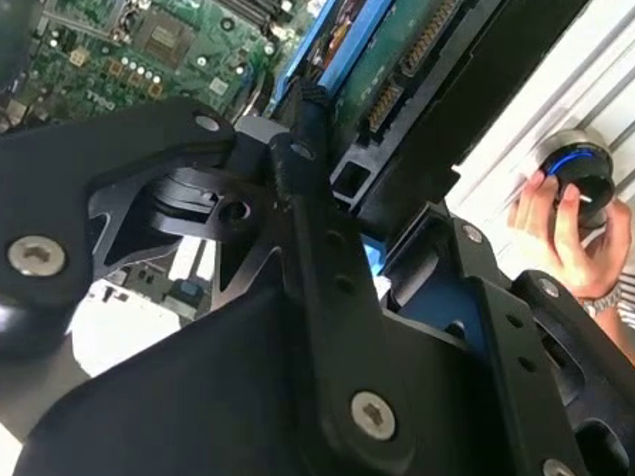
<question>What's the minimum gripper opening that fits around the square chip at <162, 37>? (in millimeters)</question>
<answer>Somewhere near 41 millimeters.</answer>
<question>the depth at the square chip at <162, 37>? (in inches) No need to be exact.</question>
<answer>The square chip at <162, 37> sits about 18 inches away.</answer>
